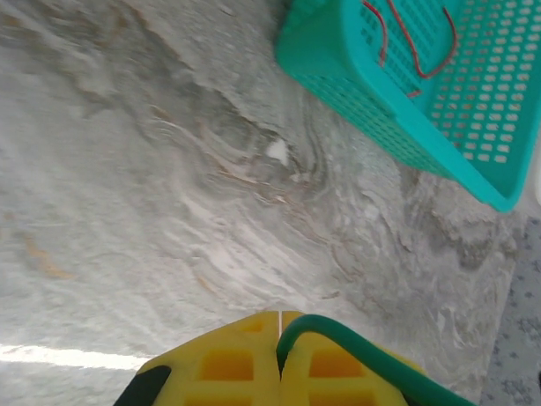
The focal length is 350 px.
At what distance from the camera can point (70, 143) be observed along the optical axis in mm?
185

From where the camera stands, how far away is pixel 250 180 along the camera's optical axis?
0.257 metres

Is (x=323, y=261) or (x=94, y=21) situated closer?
(x=94, y=21)

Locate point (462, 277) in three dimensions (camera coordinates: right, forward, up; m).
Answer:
(0.276, 0.491, -0.108)

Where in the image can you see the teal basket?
[367, 95]

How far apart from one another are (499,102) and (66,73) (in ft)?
1.183

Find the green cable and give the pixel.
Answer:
[376,358]

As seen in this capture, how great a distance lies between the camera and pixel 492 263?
0.552m

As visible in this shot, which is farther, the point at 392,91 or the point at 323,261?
the point at 323,261

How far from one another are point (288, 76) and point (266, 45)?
0.029m

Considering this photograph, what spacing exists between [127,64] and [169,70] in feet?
0.082

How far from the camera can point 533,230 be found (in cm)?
67.6

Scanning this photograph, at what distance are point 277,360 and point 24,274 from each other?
17.3cm

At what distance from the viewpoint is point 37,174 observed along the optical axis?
0.585 feet

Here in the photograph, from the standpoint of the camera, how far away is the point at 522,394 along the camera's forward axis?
607 mm

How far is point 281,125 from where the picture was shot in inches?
10.53

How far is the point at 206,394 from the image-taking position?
0.059 m

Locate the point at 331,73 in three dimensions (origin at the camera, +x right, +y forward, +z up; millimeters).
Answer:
(37, 207, 78)

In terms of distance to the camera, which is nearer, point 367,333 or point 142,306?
point 142,306
